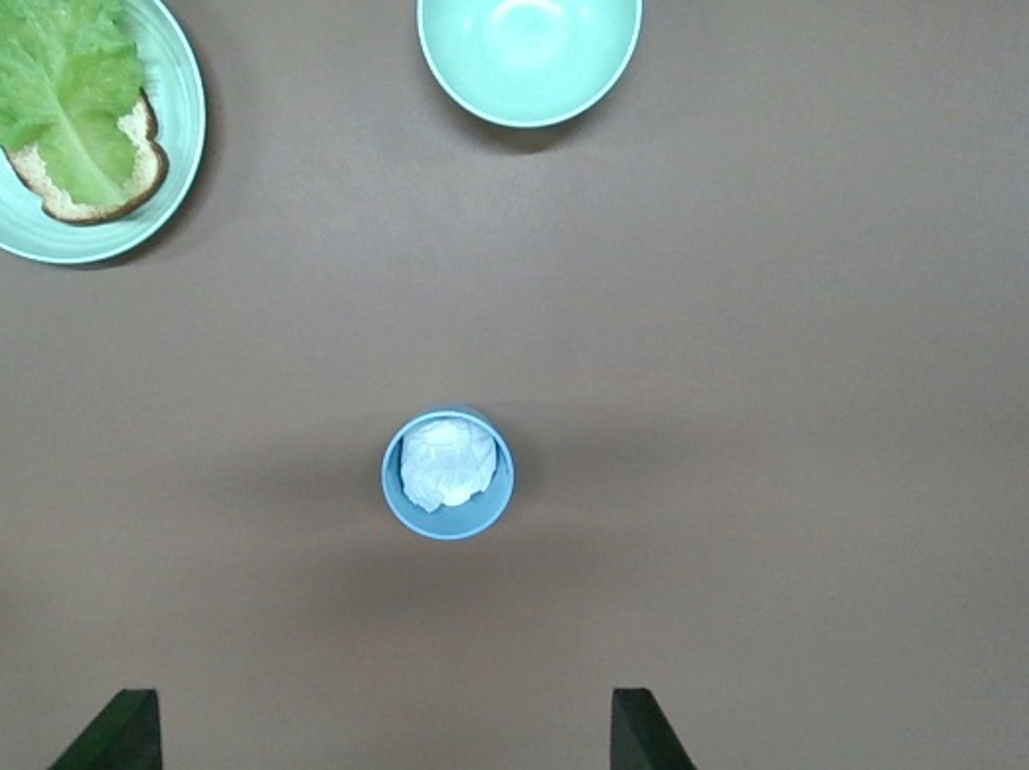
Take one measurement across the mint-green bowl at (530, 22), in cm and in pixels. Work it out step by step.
Physical size ≈ 13.5 cm
Edges: (417, 32), (638, 32)
Size in pixels = 638 - 417 = 221 px
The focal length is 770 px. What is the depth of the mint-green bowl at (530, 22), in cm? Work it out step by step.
Distance = focal length * physical size / size in pixels = 770 * 13.5 / 221 = 47.0 cm
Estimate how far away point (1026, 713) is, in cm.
58.4
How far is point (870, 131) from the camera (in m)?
0.515
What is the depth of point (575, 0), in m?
0.493
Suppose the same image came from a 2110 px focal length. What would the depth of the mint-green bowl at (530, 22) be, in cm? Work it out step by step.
Distance = focal length * physical size / size in pixels = 2110 * 13.5 / 221 = 128.9 cm
